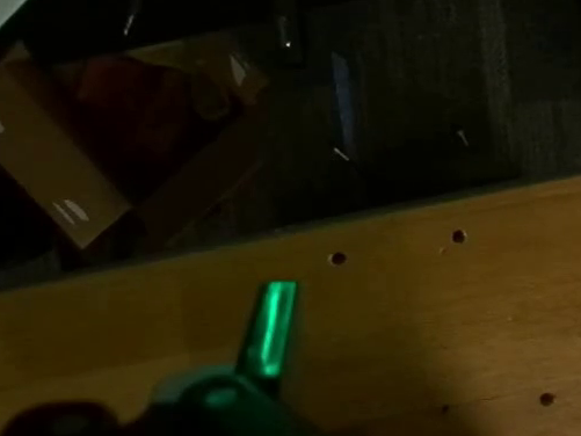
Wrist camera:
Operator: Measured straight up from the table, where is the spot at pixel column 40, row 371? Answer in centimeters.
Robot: roughly 0.0 centimeters
